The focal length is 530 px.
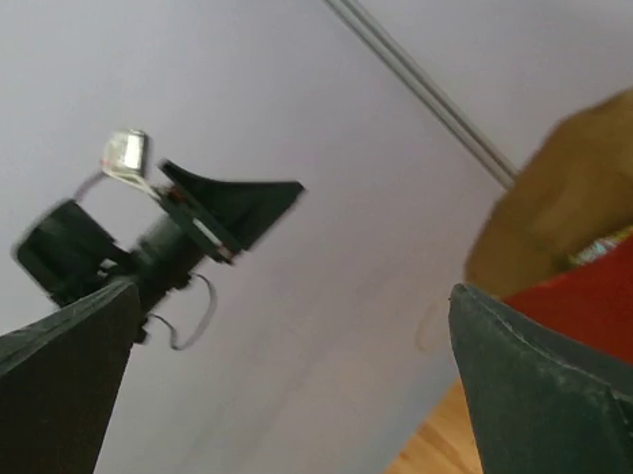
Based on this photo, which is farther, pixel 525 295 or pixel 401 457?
pixel 401 457

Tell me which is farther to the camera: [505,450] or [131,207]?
[131,207]

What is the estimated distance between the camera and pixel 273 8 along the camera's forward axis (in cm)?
85.8

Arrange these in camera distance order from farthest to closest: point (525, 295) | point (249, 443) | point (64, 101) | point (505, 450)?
point (249, 443) → point (64, 101) → point (525, 295) → point (505, 450)

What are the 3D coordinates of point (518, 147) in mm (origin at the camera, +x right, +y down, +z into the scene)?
(332, -148, 867)

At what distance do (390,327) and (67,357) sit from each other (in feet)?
2.753

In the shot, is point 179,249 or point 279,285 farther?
point 279,285

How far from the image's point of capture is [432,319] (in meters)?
0.938

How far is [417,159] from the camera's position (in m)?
0.928

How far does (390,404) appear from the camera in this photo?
3.020ft

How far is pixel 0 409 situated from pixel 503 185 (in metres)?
0.972

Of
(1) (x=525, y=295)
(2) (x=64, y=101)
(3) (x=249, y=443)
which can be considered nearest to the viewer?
(1) (x=525, y=295)

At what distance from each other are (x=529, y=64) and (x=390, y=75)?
0.272 m

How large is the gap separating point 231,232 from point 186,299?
0.411m

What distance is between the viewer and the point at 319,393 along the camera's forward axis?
887 mm

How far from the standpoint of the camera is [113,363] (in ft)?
0.436

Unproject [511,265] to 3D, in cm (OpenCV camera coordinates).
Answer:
(23.2, 3.4, 63.1)

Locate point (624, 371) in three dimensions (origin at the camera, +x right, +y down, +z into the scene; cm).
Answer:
(5.0, 2.2, 8.6)

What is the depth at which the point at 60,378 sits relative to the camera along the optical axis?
0.105 metres

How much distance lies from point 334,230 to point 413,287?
6.89 inches

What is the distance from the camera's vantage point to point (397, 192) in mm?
918

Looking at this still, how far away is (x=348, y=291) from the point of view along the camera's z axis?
89.7cm

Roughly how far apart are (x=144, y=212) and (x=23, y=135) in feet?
0.670
